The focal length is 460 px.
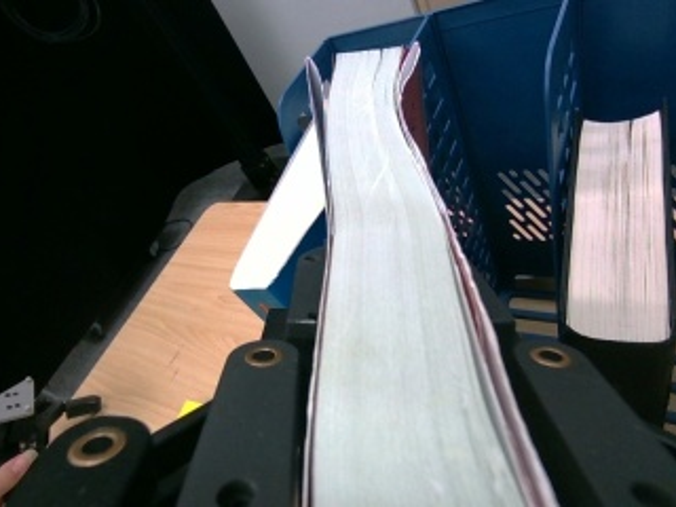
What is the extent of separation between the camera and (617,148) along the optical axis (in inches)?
9.38

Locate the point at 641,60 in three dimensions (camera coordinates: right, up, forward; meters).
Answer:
(0.171, 0.109, 0.257)

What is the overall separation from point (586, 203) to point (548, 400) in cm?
19.1

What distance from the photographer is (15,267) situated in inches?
54.39

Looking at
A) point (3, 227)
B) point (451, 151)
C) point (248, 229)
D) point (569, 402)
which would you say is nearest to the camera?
point (569, 402)

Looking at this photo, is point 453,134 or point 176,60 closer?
point 453,134

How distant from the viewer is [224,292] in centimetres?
64.2

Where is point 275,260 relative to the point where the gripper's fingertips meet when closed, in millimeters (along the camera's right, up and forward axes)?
(-42, 3, 130)

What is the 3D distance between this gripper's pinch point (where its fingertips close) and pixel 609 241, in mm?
147

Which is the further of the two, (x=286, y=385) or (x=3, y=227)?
(x=3, y=227)

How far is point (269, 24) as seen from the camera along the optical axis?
1552 mm

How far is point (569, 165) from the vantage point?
25.2 centimetres

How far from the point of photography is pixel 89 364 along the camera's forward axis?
1649 millimetres

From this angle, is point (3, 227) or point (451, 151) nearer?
point (451, 151)

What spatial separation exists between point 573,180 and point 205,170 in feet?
6.05

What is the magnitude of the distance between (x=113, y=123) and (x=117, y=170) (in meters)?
0.16

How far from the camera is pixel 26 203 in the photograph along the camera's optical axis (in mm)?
1372

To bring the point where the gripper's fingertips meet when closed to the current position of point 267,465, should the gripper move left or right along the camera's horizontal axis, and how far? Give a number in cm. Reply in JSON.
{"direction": "left", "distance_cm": 1.7}

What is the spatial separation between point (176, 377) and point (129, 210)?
1.30 m

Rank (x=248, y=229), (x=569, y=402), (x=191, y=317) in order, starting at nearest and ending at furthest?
(x=569, y=402), (x=191, y=317), (x=248, y=229)

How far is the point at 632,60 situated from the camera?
10.17 inches

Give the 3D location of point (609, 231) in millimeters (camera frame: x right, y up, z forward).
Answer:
(124, 10, 209)

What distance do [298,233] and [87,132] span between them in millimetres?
1513

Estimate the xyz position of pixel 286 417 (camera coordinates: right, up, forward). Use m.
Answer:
(-0.007, -0.021, 0.059)

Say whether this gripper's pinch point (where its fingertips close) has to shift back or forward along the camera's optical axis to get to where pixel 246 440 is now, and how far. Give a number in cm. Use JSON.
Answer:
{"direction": "back", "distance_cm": 5.7}

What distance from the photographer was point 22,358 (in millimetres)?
1450

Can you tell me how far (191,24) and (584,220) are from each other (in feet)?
5.21
